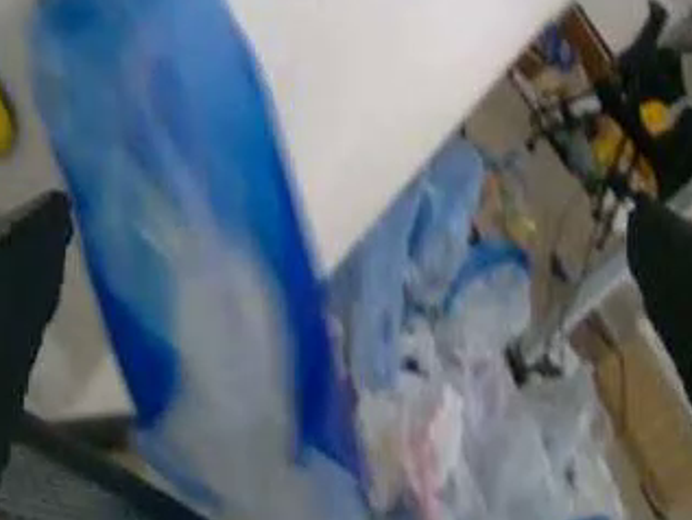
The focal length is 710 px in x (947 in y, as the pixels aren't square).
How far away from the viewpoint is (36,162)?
367 mm

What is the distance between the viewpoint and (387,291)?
3.212 ft

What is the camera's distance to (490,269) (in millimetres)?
1112

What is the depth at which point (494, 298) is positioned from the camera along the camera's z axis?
3.623 feet

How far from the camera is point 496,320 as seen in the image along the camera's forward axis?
1.106 meters

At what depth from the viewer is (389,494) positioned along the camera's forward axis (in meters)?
0.962
